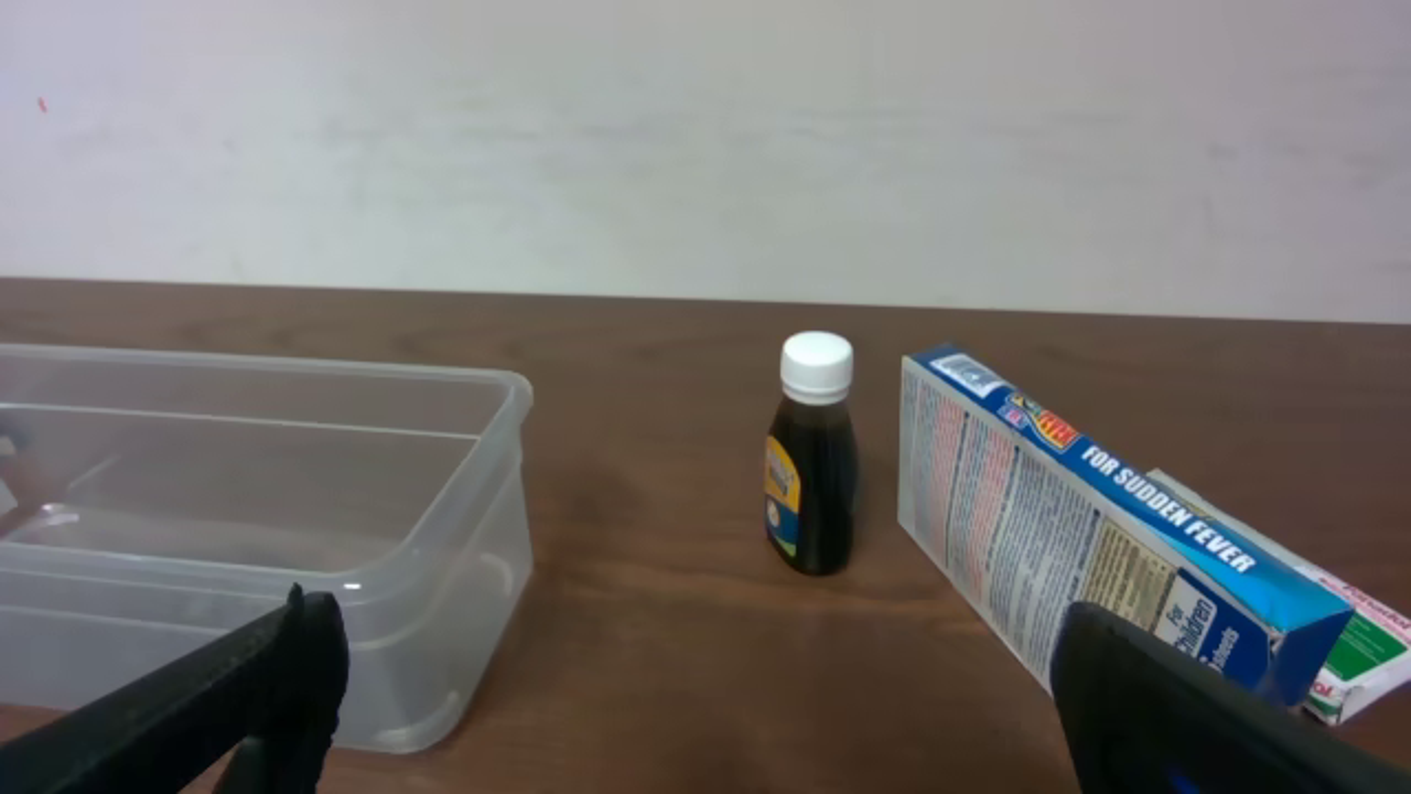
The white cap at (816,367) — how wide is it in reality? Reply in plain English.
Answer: Best guess: 2.9 cm.
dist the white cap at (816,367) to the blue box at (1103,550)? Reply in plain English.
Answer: About 11.9 cm, straight-line.
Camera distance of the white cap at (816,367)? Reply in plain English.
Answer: It's roughly 29.0 cm from the lens.
